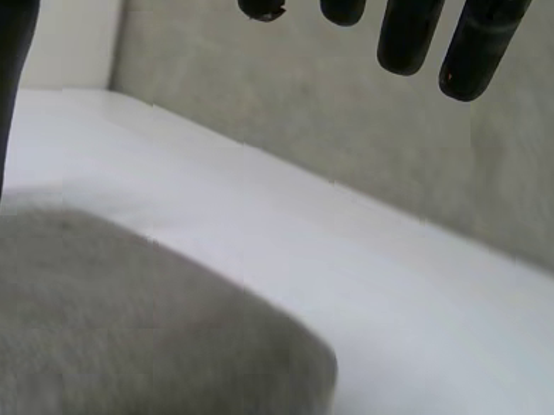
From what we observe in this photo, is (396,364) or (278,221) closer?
(396,364)

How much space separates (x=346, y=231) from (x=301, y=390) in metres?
0.278

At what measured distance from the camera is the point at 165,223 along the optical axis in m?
0.459

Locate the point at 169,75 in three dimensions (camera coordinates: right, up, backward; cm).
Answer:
(-16.8, 20.5, -86.1)

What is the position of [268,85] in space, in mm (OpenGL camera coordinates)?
(-12, 167, -767)

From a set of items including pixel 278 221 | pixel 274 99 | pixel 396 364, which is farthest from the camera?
pixel 274 99

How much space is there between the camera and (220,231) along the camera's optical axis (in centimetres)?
47.4

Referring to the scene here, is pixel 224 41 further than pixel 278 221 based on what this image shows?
Yes

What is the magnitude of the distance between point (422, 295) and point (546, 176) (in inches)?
9.20

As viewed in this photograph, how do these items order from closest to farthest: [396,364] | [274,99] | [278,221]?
[396,364]
[278,221]
[274,99]

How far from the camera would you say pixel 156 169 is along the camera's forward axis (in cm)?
58.0

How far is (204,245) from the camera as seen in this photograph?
1.440 feet

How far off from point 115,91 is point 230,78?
0.769ft

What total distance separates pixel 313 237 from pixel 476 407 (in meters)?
0.223

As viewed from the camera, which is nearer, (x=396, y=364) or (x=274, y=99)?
(x=396, y=364)

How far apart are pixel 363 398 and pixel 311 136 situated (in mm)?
474

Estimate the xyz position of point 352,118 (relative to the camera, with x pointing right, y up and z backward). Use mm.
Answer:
(93, 112, -708)

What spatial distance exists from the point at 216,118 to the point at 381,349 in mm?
531

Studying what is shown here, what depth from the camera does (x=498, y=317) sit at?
18.23 inches

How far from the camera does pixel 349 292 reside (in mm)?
431

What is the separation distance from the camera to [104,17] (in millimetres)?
859

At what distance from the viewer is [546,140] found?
0.593 m

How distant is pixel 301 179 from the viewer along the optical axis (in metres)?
0.699
